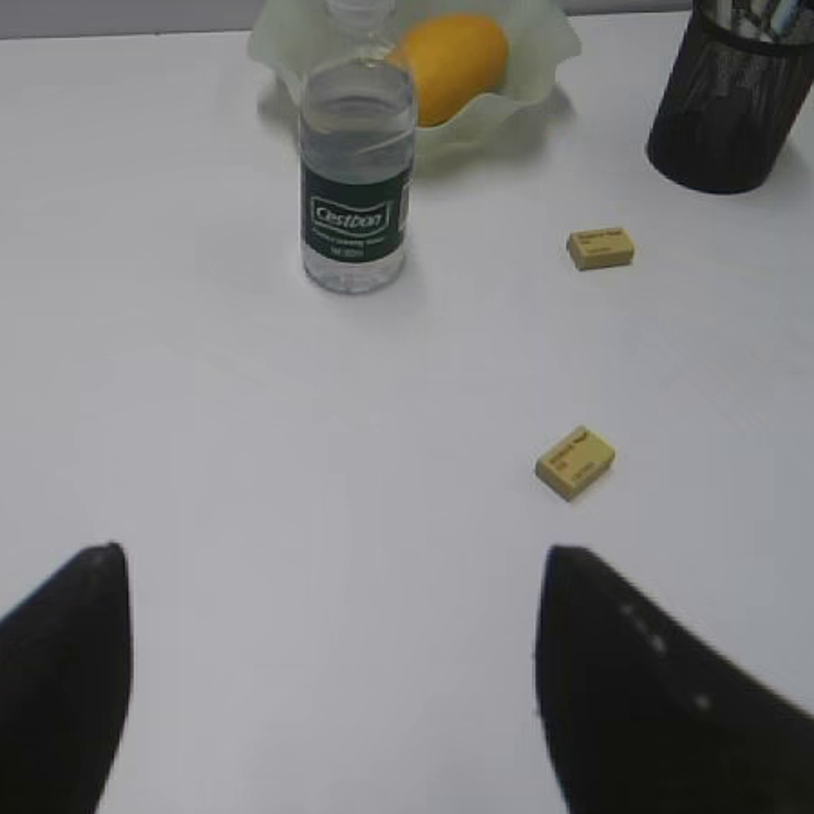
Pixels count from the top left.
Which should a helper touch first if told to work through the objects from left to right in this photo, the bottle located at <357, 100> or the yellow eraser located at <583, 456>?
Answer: The bottle
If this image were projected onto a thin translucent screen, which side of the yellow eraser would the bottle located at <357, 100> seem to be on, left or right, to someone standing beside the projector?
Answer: Left
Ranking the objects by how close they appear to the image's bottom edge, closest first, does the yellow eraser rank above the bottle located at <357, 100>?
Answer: Yes
